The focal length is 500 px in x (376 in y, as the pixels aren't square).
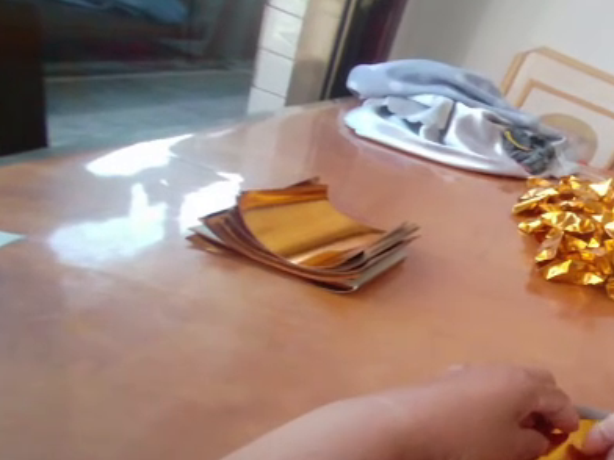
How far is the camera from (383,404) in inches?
10.33

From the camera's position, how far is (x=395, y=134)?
93.3cm

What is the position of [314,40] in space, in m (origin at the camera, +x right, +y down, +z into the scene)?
(0.037, -0.625, 1.481)

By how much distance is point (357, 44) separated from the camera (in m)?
1.489

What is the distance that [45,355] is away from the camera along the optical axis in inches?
15.57

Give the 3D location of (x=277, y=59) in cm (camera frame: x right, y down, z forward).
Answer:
(-4.7, -59.5, 160.7)

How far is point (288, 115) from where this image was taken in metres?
1.682

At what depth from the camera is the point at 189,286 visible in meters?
0.471

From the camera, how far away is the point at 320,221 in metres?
0.522

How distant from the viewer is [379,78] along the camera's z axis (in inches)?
40.22

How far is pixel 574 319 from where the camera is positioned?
1.570ft

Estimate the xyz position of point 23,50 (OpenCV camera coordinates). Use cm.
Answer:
(-27.4, -26.3, 83.6)
